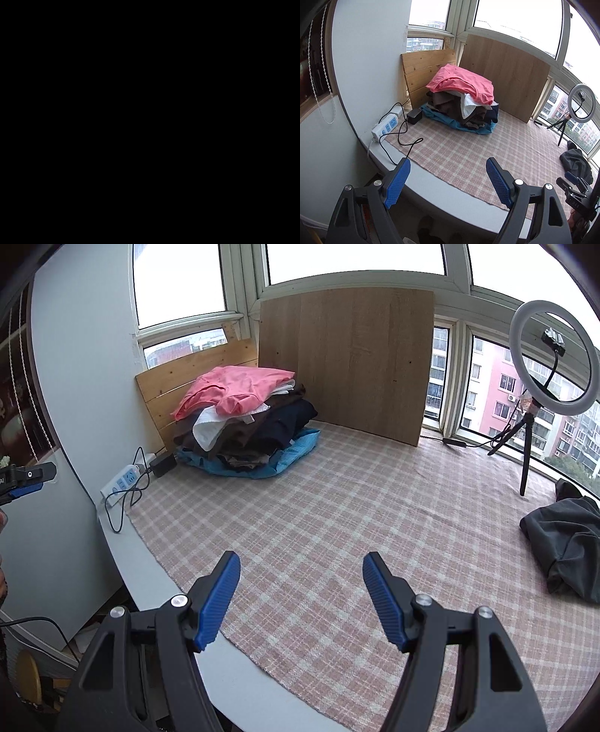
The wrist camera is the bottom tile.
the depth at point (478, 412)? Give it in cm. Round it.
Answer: 50 cm
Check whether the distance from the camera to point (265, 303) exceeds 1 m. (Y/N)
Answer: N
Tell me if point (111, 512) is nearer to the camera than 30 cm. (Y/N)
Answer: N
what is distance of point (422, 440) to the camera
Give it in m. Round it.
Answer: 0.55 m
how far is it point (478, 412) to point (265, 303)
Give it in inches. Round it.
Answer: 30 in
